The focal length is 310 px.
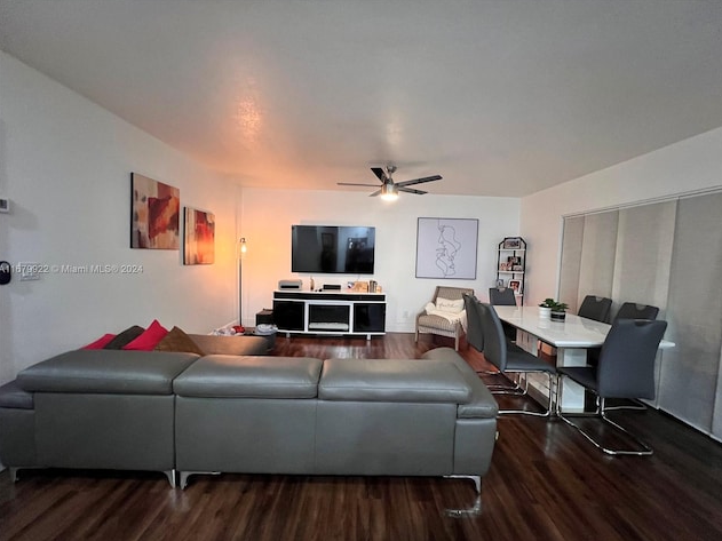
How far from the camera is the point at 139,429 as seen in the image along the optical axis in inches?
64.4

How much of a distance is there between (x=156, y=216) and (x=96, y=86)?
4.09 feet

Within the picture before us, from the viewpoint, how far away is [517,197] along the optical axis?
5506mm

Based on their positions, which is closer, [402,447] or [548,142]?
[402,447]

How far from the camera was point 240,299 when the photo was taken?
5.51 m

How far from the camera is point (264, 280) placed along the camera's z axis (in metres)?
5.57

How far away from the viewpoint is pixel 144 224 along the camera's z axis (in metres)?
2.98

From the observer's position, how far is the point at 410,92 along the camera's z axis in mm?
2081

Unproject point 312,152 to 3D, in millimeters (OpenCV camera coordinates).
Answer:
(-523, -1294, 3385)

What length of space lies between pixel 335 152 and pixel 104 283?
244cm

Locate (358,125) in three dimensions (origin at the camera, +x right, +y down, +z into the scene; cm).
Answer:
(-2, -124, 262)

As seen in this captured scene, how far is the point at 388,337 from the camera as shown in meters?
5.23

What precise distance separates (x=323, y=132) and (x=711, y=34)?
7.93ft

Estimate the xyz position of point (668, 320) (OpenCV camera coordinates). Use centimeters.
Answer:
(286, 47, 285)

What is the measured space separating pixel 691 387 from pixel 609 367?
114 centimetres

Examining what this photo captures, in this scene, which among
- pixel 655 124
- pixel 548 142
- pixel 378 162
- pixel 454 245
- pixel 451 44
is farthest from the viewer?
pixel 454 245

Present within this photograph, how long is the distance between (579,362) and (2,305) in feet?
13.9

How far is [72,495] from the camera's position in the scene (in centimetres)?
166

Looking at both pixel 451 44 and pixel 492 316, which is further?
pixel 492 316

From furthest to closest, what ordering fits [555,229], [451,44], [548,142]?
[555,229] → [548,142] → [451,44]

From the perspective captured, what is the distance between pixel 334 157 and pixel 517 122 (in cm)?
187

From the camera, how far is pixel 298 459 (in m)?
1.68

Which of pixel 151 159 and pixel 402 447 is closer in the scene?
pixel 402 447
